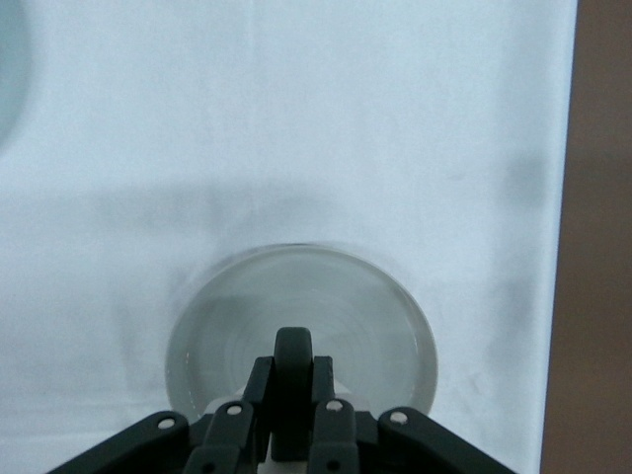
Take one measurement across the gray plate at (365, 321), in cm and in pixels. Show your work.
Real size ≈ 17.5 cm
Opposite edges: (172, 334), (429, 326)
Size in pixels = √((429 - 172)² + (334 - 326)²) = 257 px
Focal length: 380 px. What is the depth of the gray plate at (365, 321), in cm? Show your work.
Distance from the camera = focal length · real size / size in pixels = 380 · 17.5 / 257 = 25.9 cm
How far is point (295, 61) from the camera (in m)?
0.233
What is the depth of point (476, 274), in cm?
26.0
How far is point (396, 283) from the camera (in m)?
0.259
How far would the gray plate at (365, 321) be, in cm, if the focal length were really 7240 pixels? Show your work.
Distance from the camera = focal length · real size / size in pixels = 7240 · 17.5 / 257 = 493.0 cm
